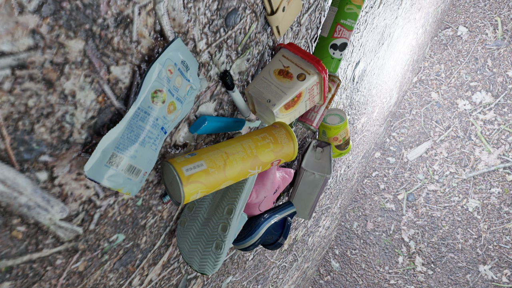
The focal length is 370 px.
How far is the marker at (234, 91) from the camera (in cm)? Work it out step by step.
Edges: (222, 71), (247, 117)
Actual size across the line of sight ~ 8.7 cm
Apparent size = sqrt((247 - 222)**2 + (117 - 71)**2) = 52 px
Depth = focal length * actual size / apparent size = 370 * 8.7 / 52 = 61.9 cm
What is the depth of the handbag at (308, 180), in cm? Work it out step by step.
Edges: (325, 141), (298, 217)
Actual size across the line of sight ~ 23.1 cm
Apparent size = sqrt((325 - 298)**2 + (217 - 141)**2) = 81 px
Depth = focal length * actual size / apparent size = 370 * 23.1 / 81 = 105.5 cm
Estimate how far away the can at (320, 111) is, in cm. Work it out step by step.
Edges: (339, 77), (304, 127)
Actual size across the line of sight ~ 15.3 cm
Apparent size = sqrt((339 - 304)**2 + (127 - 77)**2) = 61 px
Depth = focal length * actual size / apparent size = 370 * 15.3 / 61 = 92.8 cm
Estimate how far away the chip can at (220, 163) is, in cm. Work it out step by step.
Edges: (165, 185), (296, 139)
Actual size across the line of sight ~ 21.7 cm
Apparent size = sqrt((296 - 165)**2 + (185 - 139)**2) = 139 px
Depth = focal length * actual size / apparent size = 370 * 21.7 / 139 = 57.8 cm
